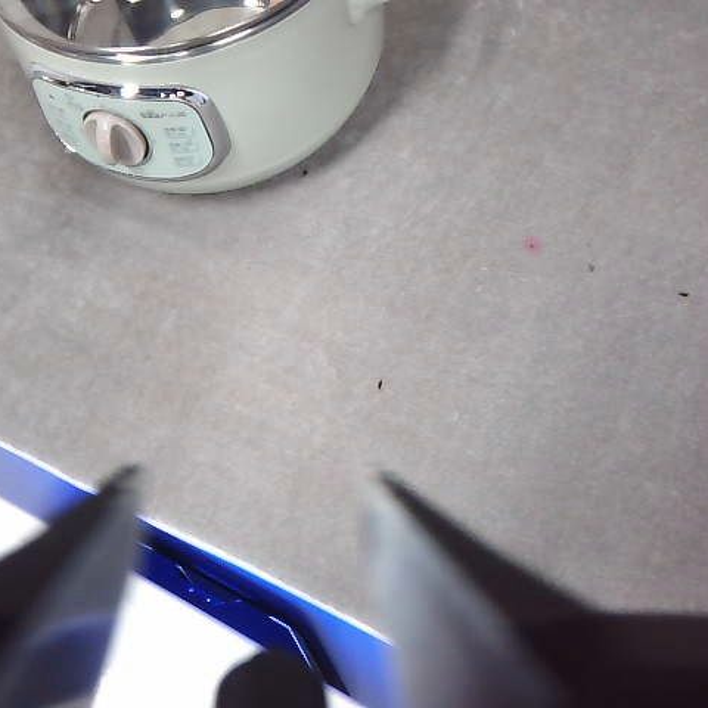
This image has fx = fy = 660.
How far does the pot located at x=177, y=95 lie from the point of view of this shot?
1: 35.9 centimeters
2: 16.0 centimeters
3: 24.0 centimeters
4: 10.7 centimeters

1

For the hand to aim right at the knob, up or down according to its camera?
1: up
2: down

1

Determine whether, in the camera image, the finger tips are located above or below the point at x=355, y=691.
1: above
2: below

1

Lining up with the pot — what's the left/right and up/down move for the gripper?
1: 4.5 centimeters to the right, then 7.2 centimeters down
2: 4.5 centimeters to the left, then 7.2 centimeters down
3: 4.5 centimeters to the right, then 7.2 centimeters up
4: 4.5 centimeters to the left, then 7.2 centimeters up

4

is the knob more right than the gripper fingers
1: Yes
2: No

2

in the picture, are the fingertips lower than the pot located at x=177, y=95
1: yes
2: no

1

